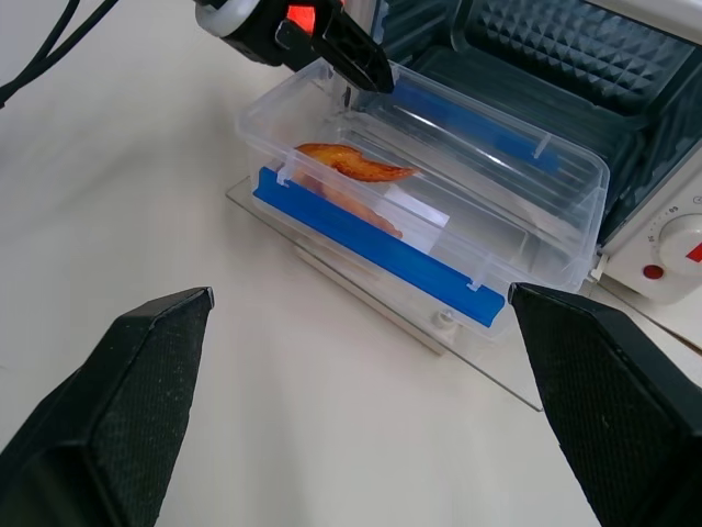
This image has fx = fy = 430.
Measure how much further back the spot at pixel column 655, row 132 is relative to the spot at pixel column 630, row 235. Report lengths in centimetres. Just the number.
4.6
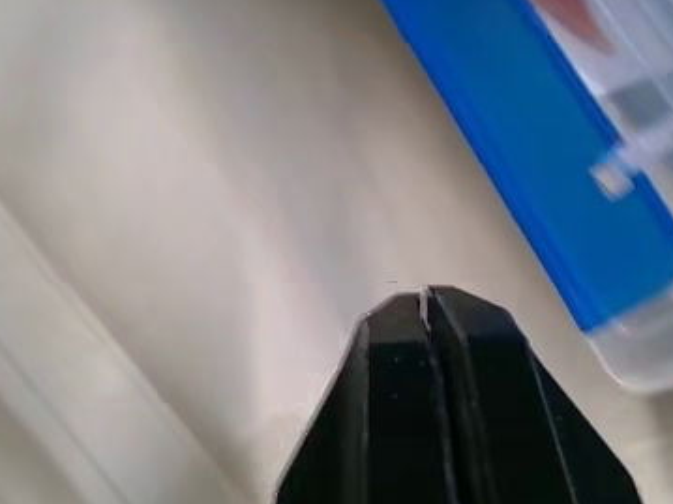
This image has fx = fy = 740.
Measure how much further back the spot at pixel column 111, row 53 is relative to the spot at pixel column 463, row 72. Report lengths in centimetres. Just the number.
5.7
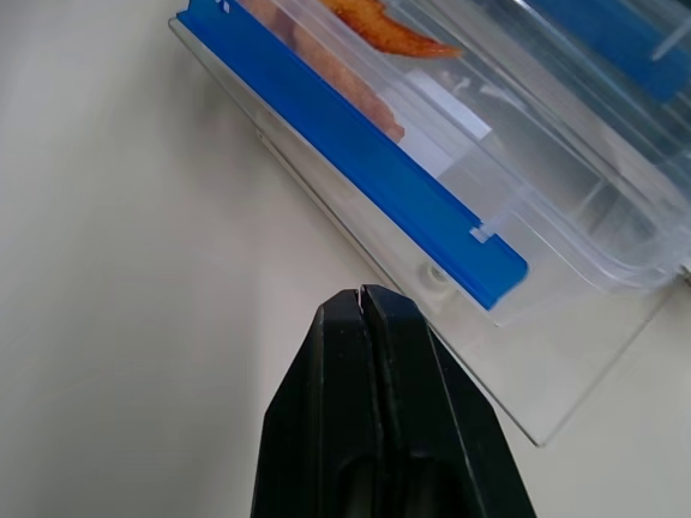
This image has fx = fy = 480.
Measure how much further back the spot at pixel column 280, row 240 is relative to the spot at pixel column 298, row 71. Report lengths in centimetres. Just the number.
6.1
